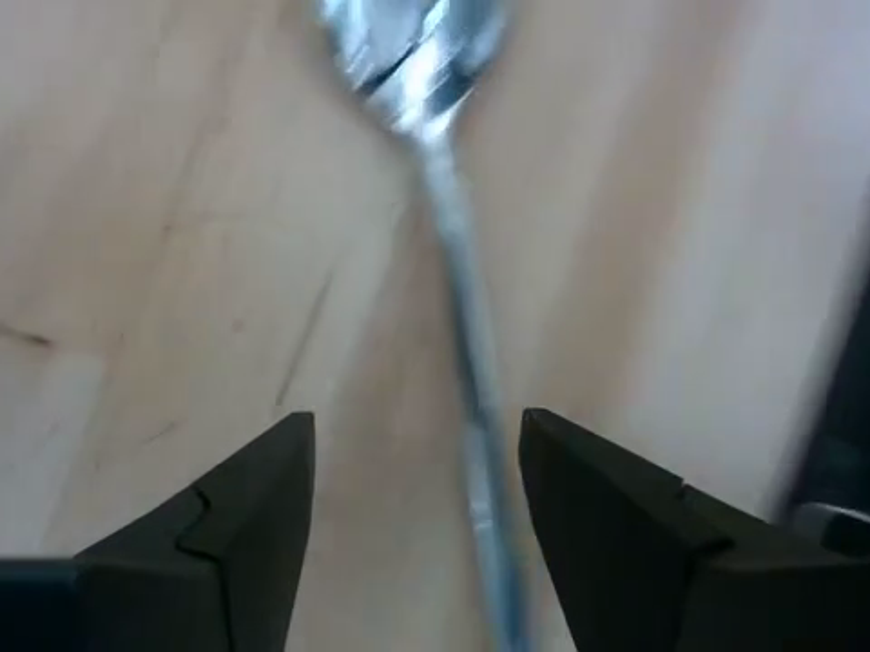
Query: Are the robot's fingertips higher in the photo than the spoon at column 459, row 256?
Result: nope
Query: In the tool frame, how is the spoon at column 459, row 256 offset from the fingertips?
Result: right by 1.0 centimetres, up by 2.6 centimetres, forward by 3.3 centimetres
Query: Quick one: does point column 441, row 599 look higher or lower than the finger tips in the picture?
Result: lower
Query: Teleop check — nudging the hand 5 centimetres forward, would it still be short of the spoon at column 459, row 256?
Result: nope
